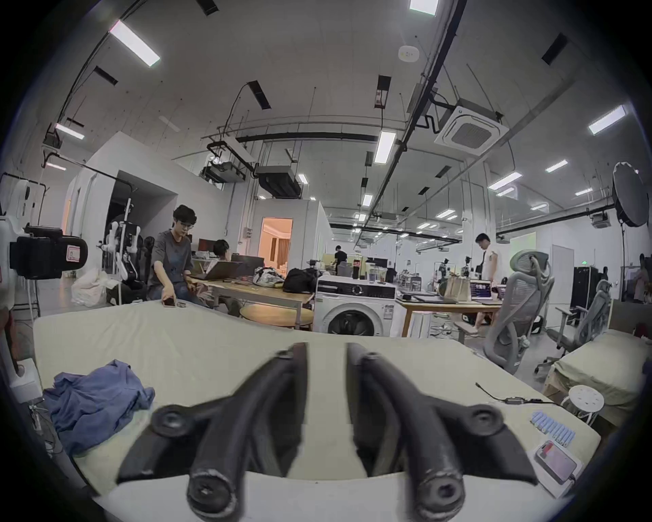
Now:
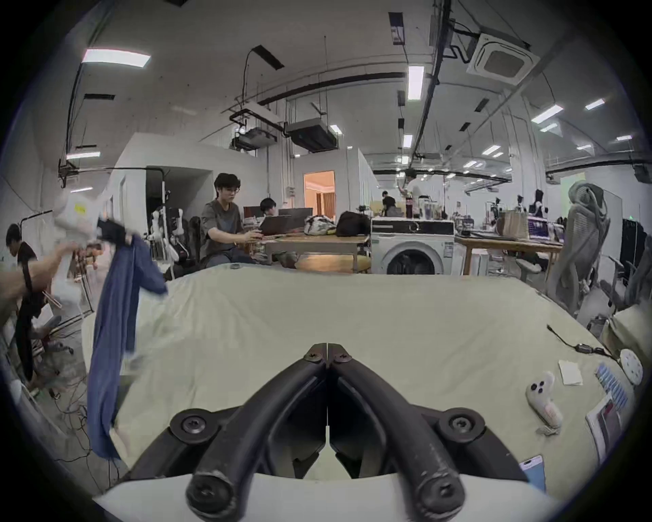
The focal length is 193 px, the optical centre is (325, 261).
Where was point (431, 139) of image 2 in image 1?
[390, 200]
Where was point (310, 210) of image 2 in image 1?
[261, 260]
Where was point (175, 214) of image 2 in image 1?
[133, 231]
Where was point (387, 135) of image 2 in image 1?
[349, 191]
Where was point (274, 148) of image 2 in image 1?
[241, 186]
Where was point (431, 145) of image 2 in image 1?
[389, 206]
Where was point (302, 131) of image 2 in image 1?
[270, 175]
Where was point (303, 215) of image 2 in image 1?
[254, 264]
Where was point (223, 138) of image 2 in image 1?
[196, 163]
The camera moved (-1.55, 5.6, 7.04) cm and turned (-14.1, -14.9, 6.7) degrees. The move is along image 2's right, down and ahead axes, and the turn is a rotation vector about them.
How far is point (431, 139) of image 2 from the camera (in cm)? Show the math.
In image 1: (390, 200)
Lens distortion: too large to triangulate
Estimated depth ~ 646.1 cm
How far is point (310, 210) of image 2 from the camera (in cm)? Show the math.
In image 1: (261, 260)
Lens distortion: small
Corrected for the turn = (261, 260) rotated by (14.1, 14.9, -6.7) degrees = (310, 217)
Disparity in y = 217 - 210 = 7 px, too small to triangulate
Estimated depth ~ 170.2 cm
